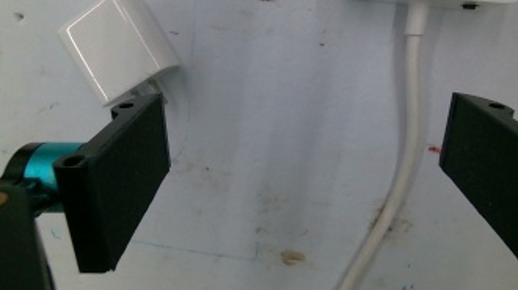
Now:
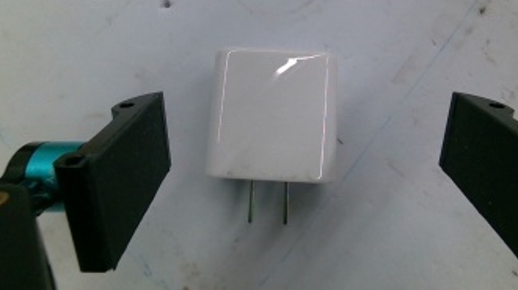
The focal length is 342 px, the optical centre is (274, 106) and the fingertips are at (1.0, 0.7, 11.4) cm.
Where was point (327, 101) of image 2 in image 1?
[133, 22]
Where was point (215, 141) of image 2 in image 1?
[97, 87]
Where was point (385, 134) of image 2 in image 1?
[199, 9]
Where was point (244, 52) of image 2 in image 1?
[77, 22]
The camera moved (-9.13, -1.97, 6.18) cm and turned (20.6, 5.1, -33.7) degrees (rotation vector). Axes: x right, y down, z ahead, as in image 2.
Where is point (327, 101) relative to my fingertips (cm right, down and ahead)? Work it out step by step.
Match in image 1: (133, 22)
Lens distortion: small
Without the rotation = (133, 22) rotated by (-20.6, -5.1, 33.7) degrees = (142, 68)
Parallax in x = 142 - 327 = -185 px
Pixels from centre = 142 - 274 = -132 px
Depth = (focal length · move right - pixels from centre · move ahead) / parallax = (342 · (-9.13) - (-132) · 6.18) / (-185) = (-3122.46 - (-815.76)) / (-185) = -2306.7 / (-185) = 12.5 cm
Right of the camera = (x - centre x) · depth / focal length = (327 - 274) · 12.5 / 342 = 1.9 cm
Down from the camera = (y - centre y) · depth / focal length = (101 - 106) · 12.5 / 342 = -0.2 cm
Offset = (right, down, depth) - fingertips = (1.9, -0.2, 12.5) - (1.0, 0.7, 11.4) = (0.9, -0.9, 1.1) cm
Between the fingers? maybe
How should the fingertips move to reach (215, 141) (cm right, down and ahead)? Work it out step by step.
Match in image 1: (97, 87)
Lens distortion: small
Without the rotation = (97, 87) rotated by (-20.6, -5.1, 33.7) degrees = (67, 97)
Parallax in x = 67 - 215 = -148 px
Pixels from centre = 67 - 274 = -207 px
Depth = (focal length · move right - pixels from centre · move ahead) / parallax = (342 · (-9.13) - (-207) · 6.18) / (-148) = (-3122.46 - (-1279.26)) / (-148) = -1843.2 / (-148) = 12.5 cm
Right of the camera = (x - centre x) · depth / focal length = (215 - 274) · 12.5 / 342 = -2.2 cm
Down from the camera = (y - centre y) · depth / focal length = (141 - 106) · 12.5 / 342 = 1.3 cm
Offset = (right, down, depth) - fingertips = (-2.2, 1.3, 12.5) - (1.0, 0.7, 11.4) = (-3.2, 0.6, 1.1) cm
Between the fingers? maybe
